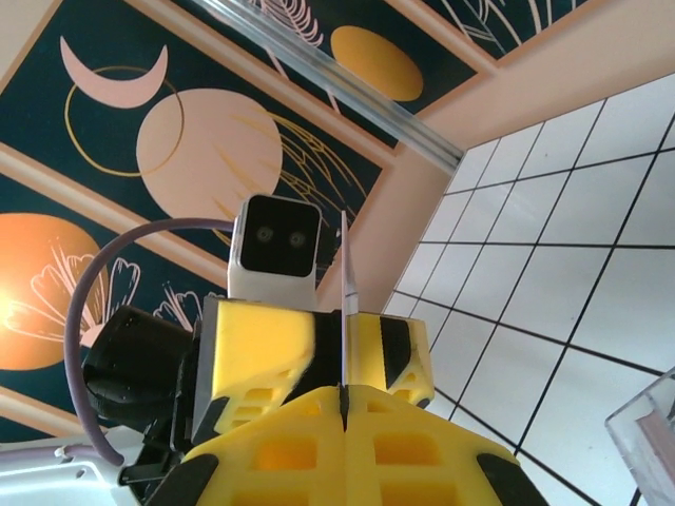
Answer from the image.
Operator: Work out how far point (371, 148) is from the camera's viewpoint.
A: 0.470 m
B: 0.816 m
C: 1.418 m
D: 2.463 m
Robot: B
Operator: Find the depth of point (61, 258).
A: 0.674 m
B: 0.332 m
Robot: A
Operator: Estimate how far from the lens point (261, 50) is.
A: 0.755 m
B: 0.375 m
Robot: A
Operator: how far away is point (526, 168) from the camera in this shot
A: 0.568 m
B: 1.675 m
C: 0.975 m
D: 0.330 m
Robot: A
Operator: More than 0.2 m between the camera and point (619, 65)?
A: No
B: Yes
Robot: B
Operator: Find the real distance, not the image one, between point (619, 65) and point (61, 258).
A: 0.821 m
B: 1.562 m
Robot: A
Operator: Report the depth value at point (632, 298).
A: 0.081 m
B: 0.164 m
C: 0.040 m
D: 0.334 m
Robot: D
